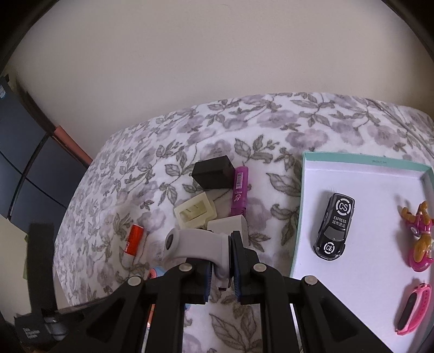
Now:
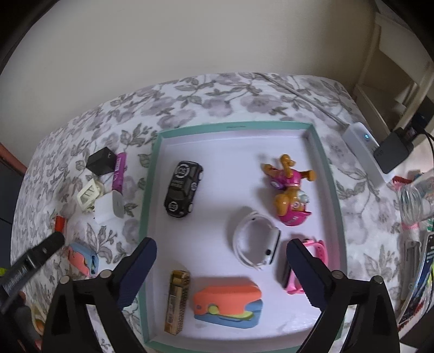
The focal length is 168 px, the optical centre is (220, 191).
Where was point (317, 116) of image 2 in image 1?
[425, 156]
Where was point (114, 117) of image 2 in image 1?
[219, 123]
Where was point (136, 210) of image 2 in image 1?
[268, 244]
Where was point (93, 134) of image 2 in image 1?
[189, 136]
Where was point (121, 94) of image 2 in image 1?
[221, 98]
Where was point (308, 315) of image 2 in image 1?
out of view
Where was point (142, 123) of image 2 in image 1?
[265, 136]
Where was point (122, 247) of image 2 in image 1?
hidden
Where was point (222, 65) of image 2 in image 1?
[335, 84]
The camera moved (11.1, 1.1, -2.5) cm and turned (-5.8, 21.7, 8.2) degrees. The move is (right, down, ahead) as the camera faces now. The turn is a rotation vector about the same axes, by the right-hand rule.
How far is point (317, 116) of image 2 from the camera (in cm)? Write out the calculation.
In image 1: (425, 156)
Lens distortion: too large to triangulate
Estimated depth: about 24.8 cm
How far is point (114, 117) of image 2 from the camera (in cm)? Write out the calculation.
In image 1: (219, 123)
Lens distortion: too large to triangulate
Estimated depth: about 31.9 cm
